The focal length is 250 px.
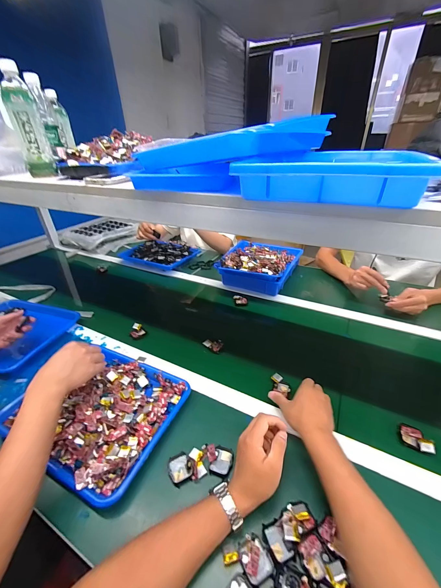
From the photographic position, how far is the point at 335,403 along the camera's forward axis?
20.97 inches

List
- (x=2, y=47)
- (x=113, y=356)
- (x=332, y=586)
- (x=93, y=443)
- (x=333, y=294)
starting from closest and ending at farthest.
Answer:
(x=332, y=586), (x=93, y=443), (x=113, y=356), (x=333, y=294), (x=2, y=47)

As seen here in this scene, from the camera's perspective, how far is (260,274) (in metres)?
0.831

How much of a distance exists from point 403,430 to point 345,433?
0.336 feet

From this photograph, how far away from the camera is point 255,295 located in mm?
864

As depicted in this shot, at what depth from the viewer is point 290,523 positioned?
0.352 metres

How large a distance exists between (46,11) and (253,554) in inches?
84.85

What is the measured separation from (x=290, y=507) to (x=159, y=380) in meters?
0.338

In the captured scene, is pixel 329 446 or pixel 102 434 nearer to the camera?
pixel 329 446

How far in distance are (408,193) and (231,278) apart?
63.8 cm

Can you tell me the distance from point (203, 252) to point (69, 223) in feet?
2.812

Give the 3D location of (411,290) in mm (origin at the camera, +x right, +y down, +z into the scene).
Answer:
(568, -9, 741)

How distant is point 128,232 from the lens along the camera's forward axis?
4.466 ft

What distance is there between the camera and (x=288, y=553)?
33.9 centimetres

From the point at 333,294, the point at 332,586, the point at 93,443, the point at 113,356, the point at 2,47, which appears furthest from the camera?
the point at 2,47

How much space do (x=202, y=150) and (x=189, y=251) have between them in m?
0.712

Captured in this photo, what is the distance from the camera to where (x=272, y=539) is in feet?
1.141

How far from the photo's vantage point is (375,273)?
779mm

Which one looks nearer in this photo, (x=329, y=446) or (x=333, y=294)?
(x=329, y=446)

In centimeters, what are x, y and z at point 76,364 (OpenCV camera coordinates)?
(-26.0, 12.7, 45.1)

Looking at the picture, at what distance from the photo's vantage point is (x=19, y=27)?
108.1 cm

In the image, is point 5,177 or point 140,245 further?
point 140,245

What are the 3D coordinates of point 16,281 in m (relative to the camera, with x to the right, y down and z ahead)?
(-1.029, -0.061, 1.259)
